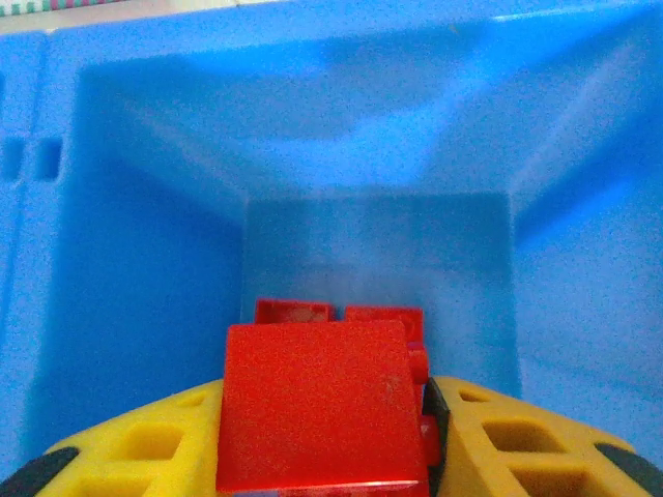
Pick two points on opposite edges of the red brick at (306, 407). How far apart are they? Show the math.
True size ≈ 3.7 cm
Opposite edges: (221, 410), (421, 404)
Apparent size = √((421 − 221)² + (410 − 404)²) = 200 px
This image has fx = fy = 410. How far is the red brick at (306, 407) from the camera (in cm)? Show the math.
Distance = focal length × true size ÷ apparent size = 410 × 3.7 ÷ 200 = 7.6 cm
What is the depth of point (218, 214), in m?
0.17
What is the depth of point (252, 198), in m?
0.20
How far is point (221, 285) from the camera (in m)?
0.18
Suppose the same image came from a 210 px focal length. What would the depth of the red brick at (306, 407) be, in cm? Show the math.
Distance = focal length × true size ÷ apparent size = 210 × 3.7 ÷ 200 = 3.9 cm
